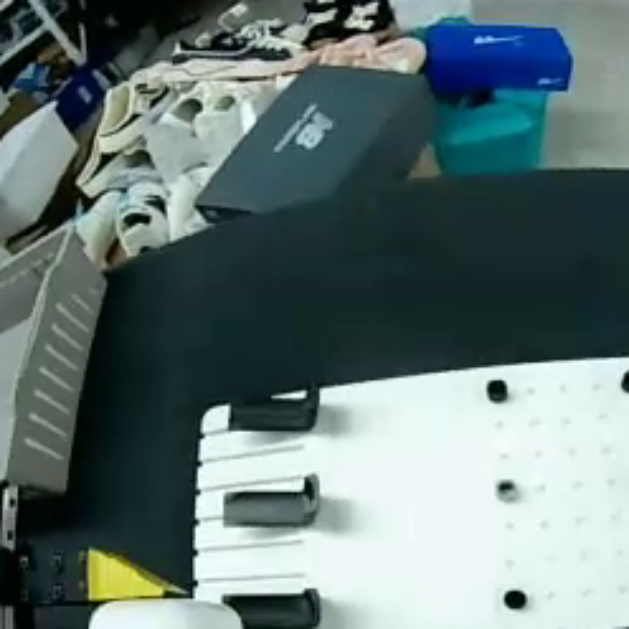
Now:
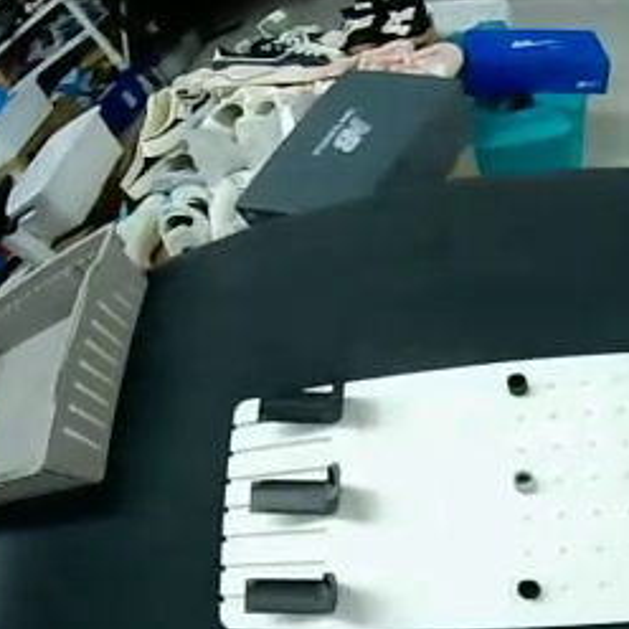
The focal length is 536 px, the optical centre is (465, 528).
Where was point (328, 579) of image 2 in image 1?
[309, 594]
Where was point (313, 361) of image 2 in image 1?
[282, 366]
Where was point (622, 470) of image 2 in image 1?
[605, 477]
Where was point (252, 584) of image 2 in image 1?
[228, 600]
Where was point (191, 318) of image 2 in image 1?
[154, 321]
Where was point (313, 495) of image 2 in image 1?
[289, 507]
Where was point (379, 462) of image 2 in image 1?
[355, 472]
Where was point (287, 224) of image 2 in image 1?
[250, 223]
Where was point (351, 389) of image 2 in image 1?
[325, 395]
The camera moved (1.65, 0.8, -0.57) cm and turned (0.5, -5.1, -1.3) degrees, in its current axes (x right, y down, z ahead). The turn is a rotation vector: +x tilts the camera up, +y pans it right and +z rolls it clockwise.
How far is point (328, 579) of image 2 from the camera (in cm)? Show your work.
Same point in image 1: (309, 594)
Lens distortion: small
Corrected for the turn = (309, 594) rotated by (-0.5, 5.1, 1.3) degrees = (358, 594)
Disparity in x = 358 − 328 = 30 px
Pixels from centre = 358 − 465 = -107 px
Depth = (focal length × move right − pixels from centre × move ahead) / disparity = (536 × 1.65 − (-107) × (-0.57)) / 30 = (884.4 − 60.99) / 30 = 823.41 / 30 = 27.4 cm
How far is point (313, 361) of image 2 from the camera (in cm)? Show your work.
Same point in image 1: (282, 366)
Lens distortion: too large to triangulate
Depth ≈ 35.8 cm
